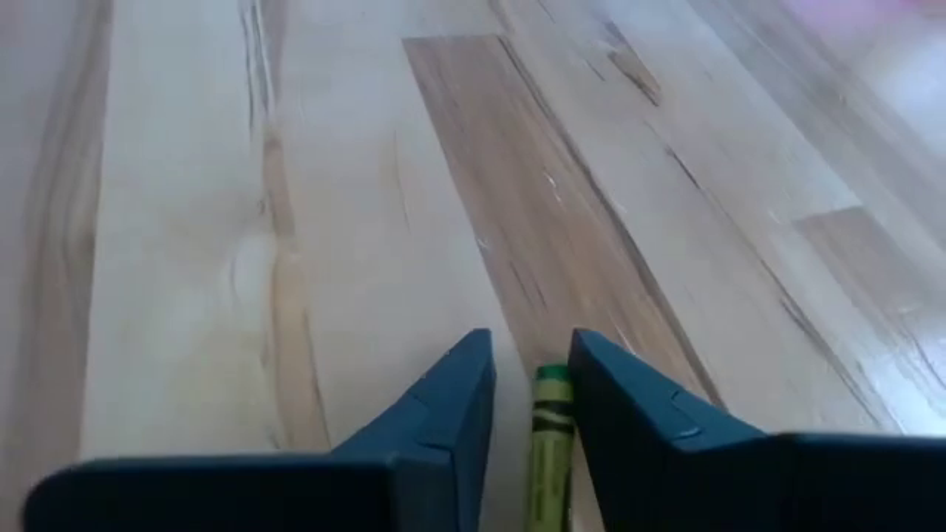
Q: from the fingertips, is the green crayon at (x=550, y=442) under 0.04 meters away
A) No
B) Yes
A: B) Yes
